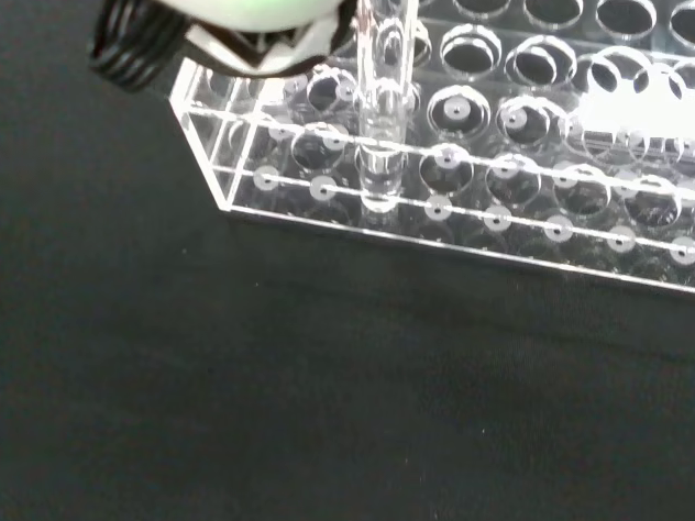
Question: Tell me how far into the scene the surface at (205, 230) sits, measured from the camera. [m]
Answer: It's about 0.277 metres away.

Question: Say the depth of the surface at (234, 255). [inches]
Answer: The camera is 10.7 inches from the surface at (234, 255).

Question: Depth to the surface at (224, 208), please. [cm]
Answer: The depth is 27.9 centimetres.

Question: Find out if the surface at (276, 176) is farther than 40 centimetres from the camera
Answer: No

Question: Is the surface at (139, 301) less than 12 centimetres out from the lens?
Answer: No

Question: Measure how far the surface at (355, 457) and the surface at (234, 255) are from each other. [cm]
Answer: I'd say 9.3 centimetres.

